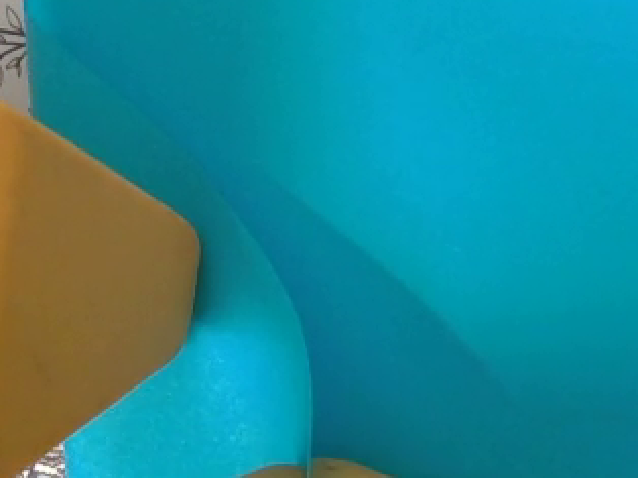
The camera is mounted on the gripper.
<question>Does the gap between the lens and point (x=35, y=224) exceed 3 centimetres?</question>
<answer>yes</answer>
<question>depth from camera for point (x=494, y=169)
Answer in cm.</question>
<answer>around 8 centimetres</answer>
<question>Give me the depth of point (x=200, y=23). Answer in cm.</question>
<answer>around 10 centimetres</answer>
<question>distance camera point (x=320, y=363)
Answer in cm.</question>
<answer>around 9 centimetres</answer>
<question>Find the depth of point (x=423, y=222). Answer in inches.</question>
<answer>around 3 inches</answer>
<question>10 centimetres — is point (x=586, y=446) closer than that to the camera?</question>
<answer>yes</answer>
